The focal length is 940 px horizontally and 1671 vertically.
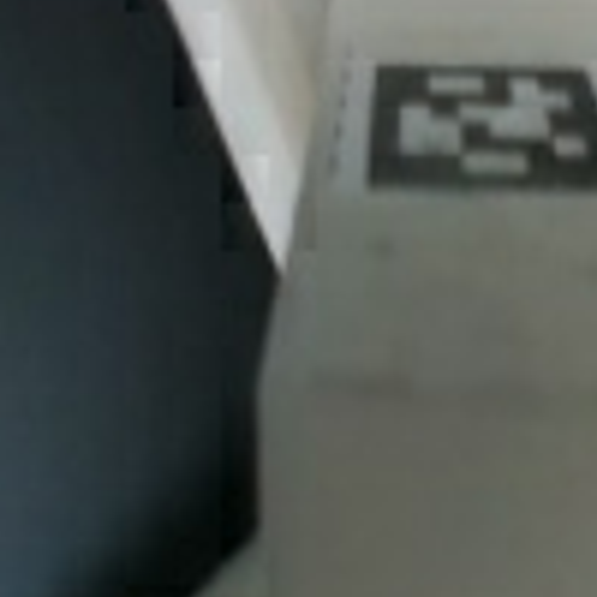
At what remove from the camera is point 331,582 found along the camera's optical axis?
6.6 centimetres

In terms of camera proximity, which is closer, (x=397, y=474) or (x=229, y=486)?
(x=397, y=474)

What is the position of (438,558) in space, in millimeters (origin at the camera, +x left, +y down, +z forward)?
(-10, 10, 64)

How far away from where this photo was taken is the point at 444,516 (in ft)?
0.209

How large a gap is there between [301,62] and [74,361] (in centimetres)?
4.9

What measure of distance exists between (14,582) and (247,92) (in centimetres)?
8.0

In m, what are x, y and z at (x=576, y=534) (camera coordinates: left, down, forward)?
(-0.019, 0.009, 0.063)

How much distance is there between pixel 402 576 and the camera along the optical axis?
0.213ft

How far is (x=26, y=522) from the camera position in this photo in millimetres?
172

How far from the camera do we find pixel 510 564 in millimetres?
64

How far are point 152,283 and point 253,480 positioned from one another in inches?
1.03

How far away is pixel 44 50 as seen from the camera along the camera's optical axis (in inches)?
5.99

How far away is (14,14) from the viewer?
0.151 m

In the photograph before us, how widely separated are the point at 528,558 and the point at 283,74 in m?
0.077

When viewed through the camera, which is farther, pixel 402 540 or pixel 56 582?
pixel 56 582

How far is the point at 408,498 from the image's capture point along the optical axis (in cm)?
6.4

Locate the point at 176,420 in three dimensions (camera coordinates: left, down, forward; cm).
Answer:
(2.0, 1.2, 16.5)

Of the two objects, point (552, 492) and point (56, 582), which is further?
point (56, 582)

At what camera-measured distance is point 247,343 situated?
0.161 m

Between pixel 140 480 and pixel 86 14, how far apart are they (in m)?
0.046
